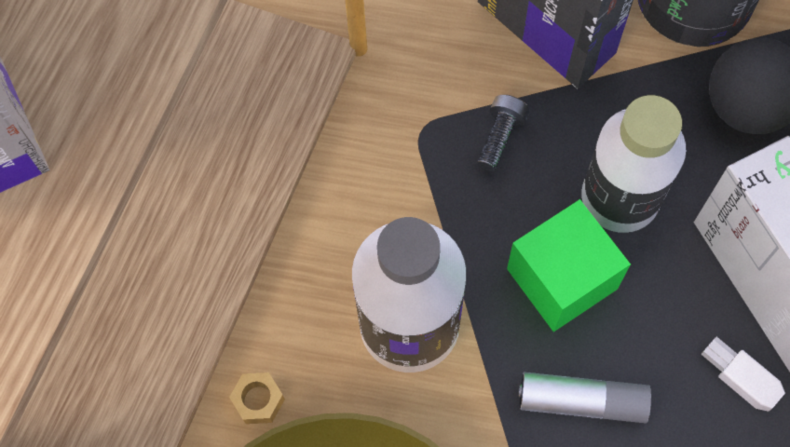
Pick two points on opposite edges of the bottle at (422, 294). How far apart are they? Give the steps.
Actual size ≈ 5.4 cm
Edge pixels: (354, 294), (463, 294)
Size in the image = 463 - 354 = 109 px
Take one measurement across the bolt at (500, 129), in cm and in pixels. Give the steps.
Actual size ≈ 4.7 cm
Edge pixels: (484, 169), (515, 97)
Size in the image = sqrt((515 - 484)^2 + (169 - 97)^2) = 78 px
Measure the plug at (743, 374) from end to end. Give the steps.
Actual size ≈ 4.7 cm
Edge pixels: (709, 345), (776, 401)
Size in the image = sqrt((776 - 709)^2 + (401 - 345)^2) = 87 px
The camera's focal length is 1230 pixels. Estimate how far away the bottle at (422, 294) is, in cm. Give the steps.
Distance from the camera = focal length * actual size / size in the image = 1230 * 5.4 / 109 = 60.9 cm
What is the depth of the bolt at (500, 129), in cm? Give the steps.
Distance from the camera = focal length * actual size / size in the image = 1230 * 4.7 / 78 = 74.1 cm
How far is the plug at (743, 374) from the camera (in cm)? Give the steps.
Distance from the camera = focal length * actual size / size in the image = 1230 * 4.7 / 87 = 66.4 cm
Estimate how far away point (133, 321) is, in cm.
70.6
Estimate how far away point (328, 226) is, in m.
0.733
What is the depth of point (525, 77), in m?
0.765
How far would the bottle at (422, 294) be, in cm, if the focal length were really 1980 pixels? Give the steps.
Distance from the camera = focal length * actual size / size in the image = 1980 * 5.4 / 109 = 98.1 cm
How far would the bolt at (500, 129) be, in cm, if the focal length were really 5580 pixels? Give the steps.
Distance from the camera = focal length * actual size / size in the image = 5580 * 4.7 / 78 = 336.2 cm
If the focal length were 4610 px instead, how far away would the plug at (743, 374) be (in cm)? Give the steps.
Distance from the camera = focal length * actual size / size in the image = 4610 * 4.7 / 87 = 249.0 cm
